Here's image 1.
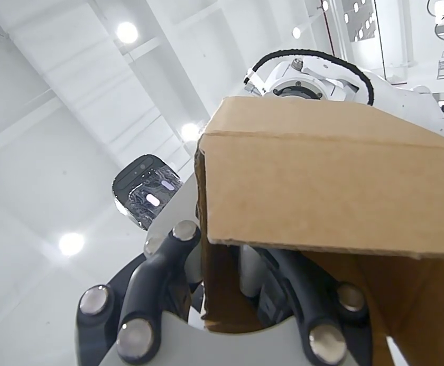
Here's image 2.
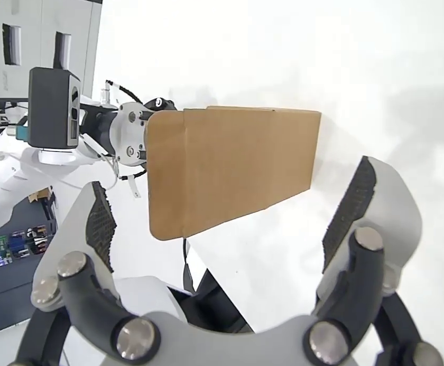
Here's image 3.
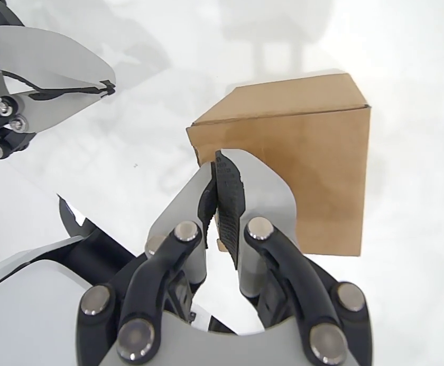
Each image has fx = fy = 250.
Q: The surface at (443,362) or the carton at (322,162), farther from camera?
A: surface at (443,362)
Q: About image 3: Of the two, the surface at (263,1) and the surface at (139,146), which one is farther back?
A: surface at (139,146)
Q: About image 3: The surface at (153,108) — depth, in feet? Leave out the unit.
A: 0.7
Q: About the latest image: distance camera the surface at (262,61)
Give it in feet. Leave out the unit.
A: 0.6
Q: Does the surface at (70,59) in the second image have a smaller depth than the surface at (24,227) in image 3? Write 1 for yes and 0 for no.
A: 1
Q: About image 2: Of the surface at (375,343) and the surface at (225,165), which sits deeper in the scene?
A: surface at (375,343)
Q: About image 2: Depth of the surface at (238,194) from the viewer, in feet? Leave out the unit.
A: 0.6
